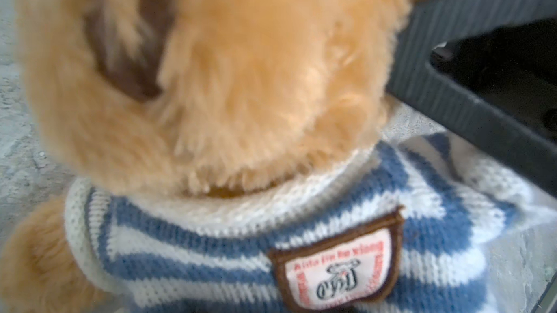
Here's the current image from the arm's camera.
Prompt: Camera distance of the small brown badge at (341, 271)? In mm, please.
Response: 71

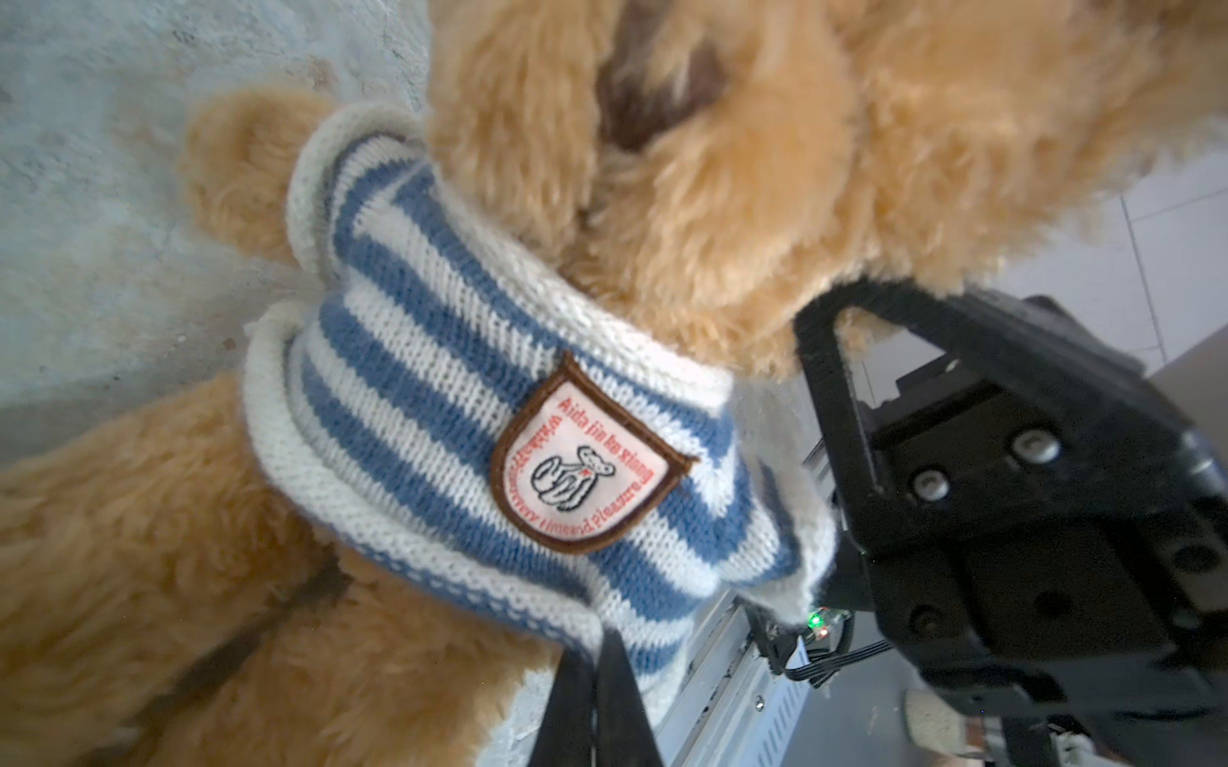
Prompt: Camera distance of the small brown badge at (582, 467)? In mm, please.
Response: 81

